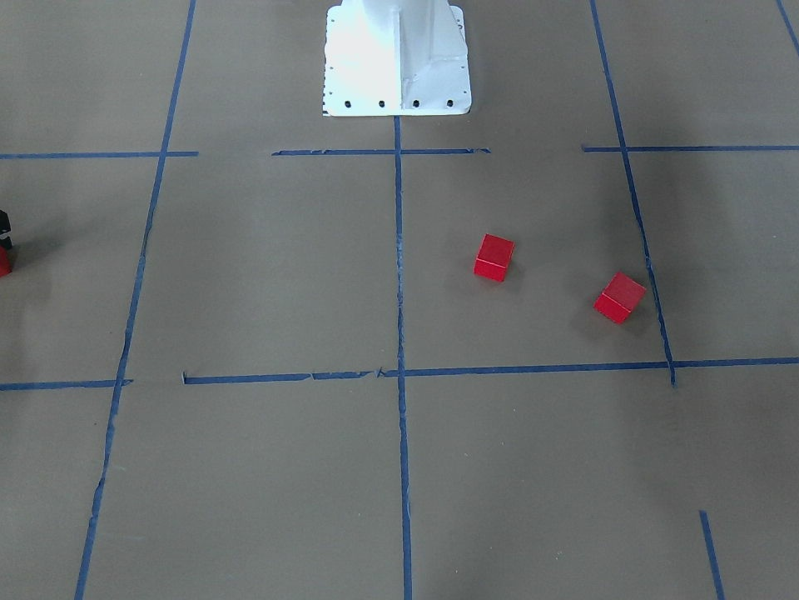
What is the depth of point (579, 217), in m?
0.96
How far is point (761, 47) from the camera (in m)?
1.14
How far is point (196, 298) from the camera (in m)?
0.87
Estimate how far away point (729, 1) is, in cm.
119.2
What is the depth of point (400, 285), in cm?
89.3
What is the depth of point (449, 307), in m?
0.89
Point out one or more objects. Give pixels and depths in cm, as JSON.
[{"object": "red block", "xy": [493, 258], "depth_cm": 86.3}]
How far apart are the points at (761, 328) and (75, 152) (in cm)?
115.5
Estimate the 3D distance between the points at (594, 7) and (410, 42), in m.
0.44
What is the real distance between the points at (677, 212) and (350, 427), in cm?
64.2
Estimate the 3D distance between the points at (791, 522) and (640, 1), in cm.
100.8
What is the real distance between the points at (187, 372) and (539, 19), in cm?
92.1
